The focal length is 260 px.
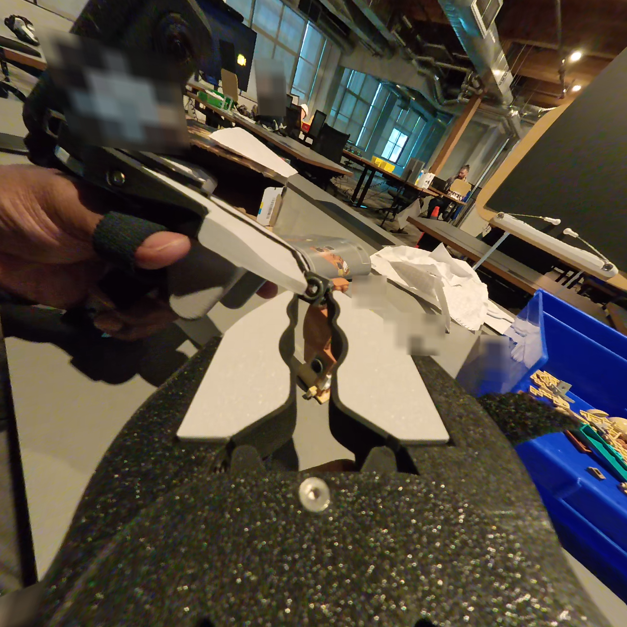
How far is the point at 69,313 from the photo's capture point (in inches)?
7.52

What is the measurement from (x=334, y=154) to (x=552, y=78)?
4.303 metres

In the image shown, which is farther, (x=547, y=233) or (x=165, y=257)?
(x=547, y=233)

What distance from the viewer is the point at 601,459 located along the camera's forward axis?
0.934ft

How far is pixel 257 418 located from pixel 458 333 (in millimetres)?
423

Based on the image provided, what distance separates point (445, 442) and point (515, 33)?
639.0cm

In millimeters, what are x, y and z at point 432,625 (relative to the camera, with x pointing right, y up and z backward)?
(17, -44, -37)

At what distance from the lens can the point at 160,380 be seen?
0.592 feet

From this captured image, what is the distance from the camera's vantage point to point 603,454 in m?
0.275

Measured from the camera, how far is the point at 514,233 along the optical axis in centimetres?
53.0

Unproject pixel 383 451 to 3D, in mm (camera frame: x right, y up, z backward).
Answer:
(16, -32, -60)

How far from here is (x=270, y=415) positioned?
0.068m

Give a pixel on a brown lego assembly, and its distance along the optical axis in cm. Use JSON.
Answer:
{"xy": [317, 339], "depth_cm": 20.2}

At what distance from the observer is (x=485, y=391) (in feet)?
0.862

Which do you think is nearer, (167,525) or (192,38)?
(167,525)

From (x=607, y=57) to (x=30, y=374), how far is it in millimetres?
6311

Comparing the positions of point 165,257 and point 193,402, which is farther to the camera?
point 165,257

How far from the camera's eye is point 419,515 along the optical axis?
0.047 metres
